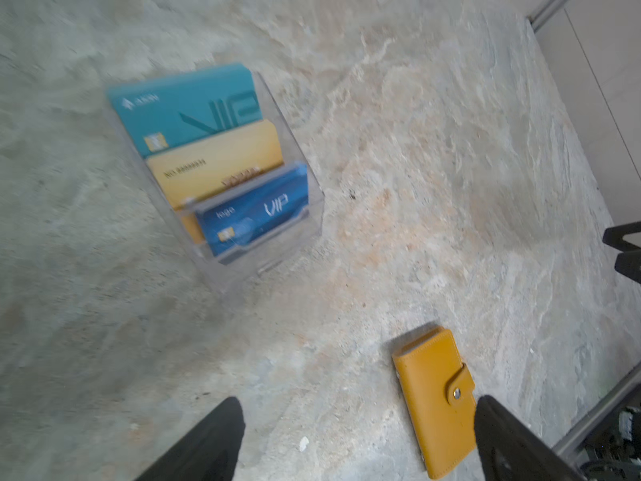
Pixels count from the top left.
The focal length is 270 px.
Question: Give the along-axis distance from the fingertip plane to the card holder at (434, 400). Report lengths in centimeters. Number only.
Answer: 10.7

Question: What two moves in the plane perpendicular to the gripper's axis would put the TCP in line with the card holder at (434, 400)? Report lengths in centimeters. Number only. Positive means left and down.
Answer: [-7.4, 13.9]

